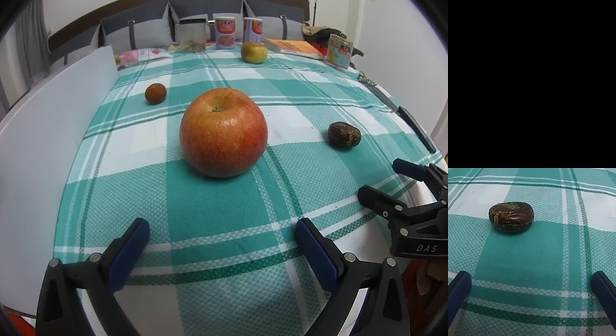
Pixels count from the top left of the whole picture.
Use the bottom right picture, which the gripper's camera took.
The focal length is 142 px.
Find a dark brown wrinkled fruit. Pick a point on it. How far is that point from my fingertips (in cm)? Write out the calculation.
Where the fingertips would meet: at (531, 270), depth ~ 12.9 cm
Dark brown wrinkled fruit: at (511, 217), depth ~ 12.5 cm
Forward = object depth - fingertip depth = 12.5 - 12.9 = -0.4 cm
Right of the fingertips ~ -1.8 cm
Down from the fingertips ~ -5.0 cm
Straight-line distance = sqrt(forward**2 + right**2 + down**2) = sqrt((-0.4)**2 + (-1.8)**2 + (-5.0)**2) = 5.3 cm
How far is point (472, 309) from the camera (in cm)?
8.9
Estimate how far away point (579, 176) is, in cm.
22.5
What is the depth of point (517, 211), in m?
0.130
